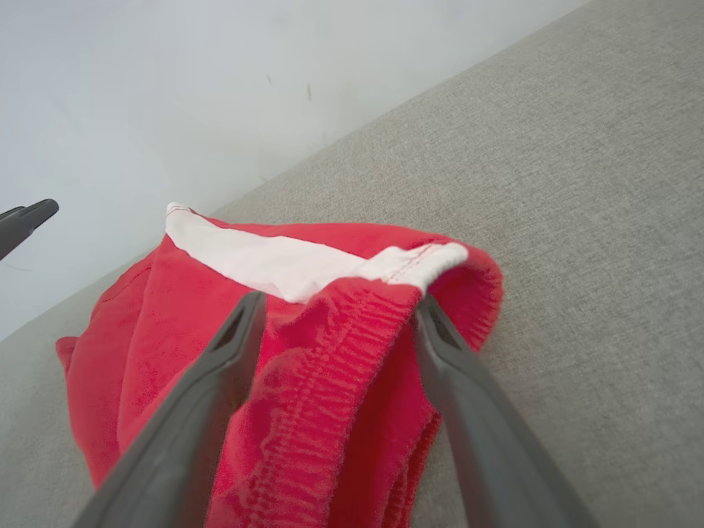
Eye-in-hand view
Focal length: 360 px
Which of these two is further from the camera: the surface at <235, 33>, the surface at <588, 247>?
surface at <235, 33>

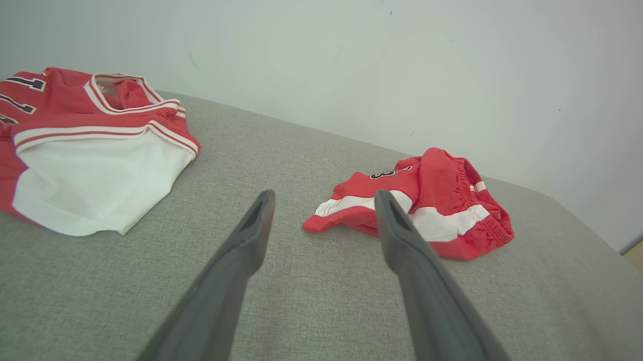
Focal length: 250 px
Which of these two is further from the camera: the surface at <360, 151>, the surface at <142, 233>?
surface at <360, 151>

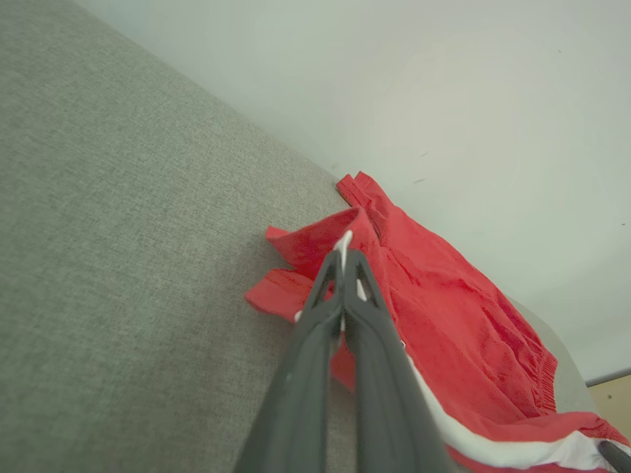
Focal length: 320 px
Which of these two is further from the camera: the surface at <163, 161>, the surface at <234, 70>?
surface at <234, 70>

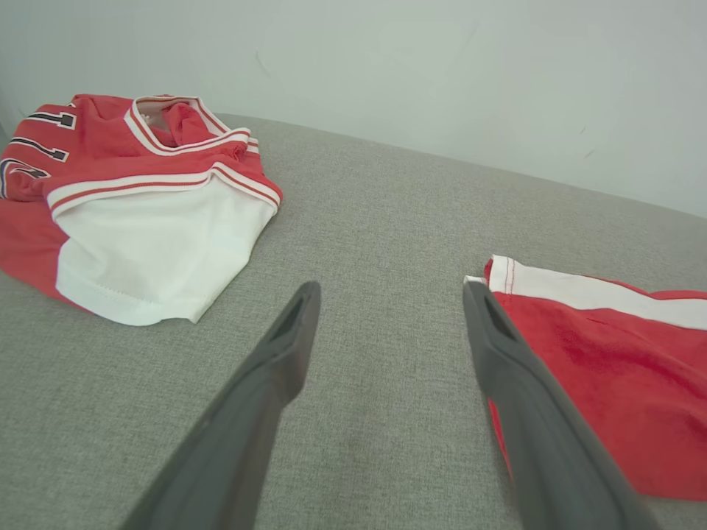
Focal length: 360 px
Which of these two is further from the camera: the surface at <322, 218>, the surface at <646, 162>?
surface at <646, 162>

